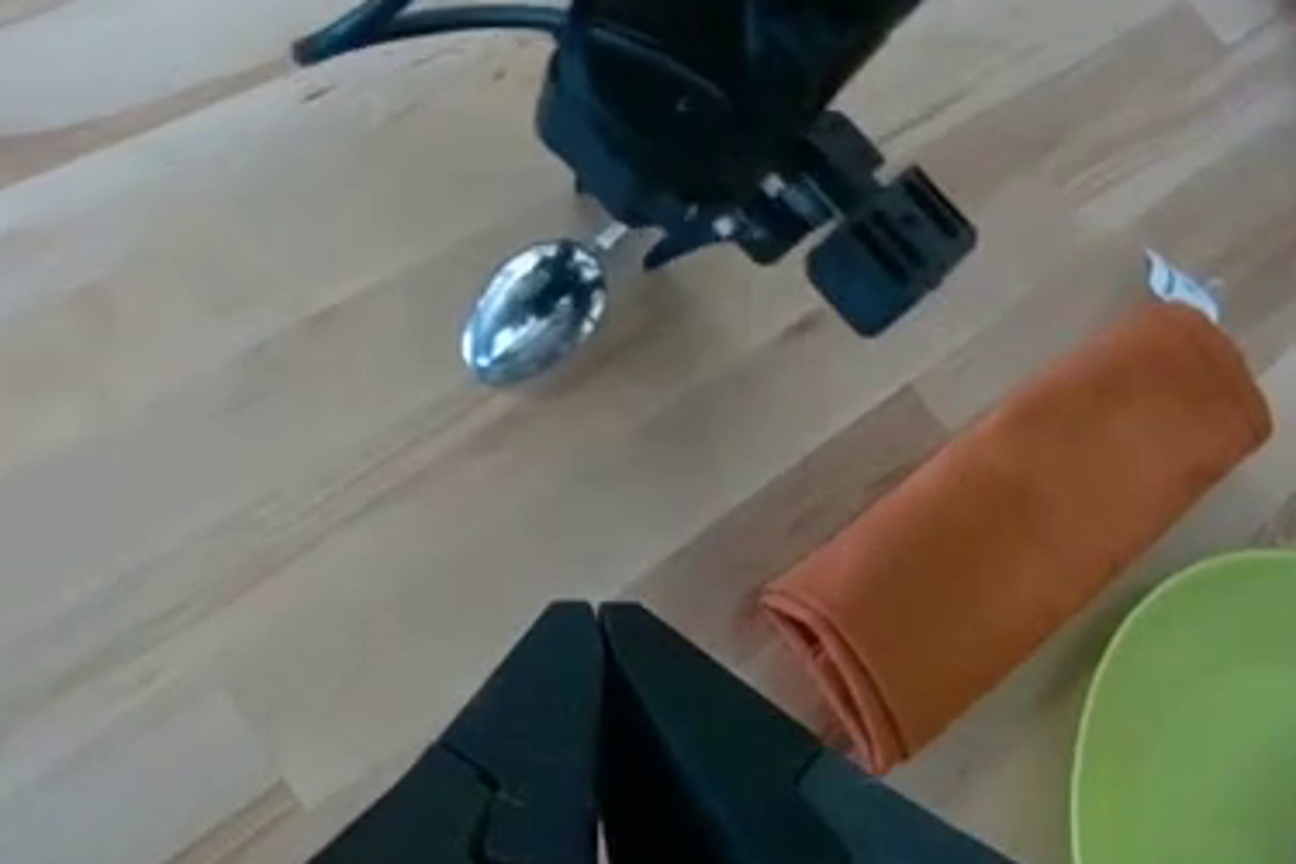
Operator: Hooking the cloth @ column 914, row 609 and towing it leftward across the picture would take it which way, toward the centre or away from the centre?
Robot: toward the centre
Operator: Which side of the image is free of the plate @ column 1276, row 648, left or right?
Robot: left
